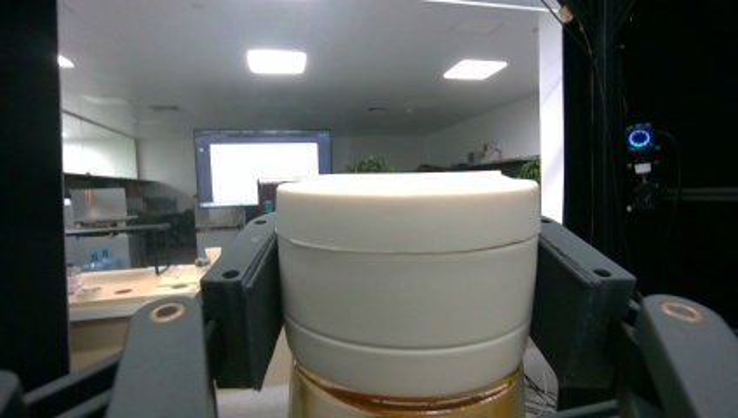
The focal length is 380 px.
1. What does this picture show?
A dark gripper holds a container with a large white top in a room with ceiling lights, a lit screen and some desks in the background.
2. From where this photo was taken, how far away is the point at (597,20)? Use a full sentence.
The point at (597,20) lies at roughly 112.6 centimeters from the camera.
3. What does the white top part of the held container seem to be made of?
It looks like smooth plastic.
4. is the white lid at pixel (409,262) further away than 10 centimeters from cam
nope
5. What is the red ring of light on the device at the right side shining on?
The glowing ring on the device at the right is blue, not red, and I can't tell what it is shining on.
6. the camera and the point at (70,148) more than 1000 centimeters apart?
nope
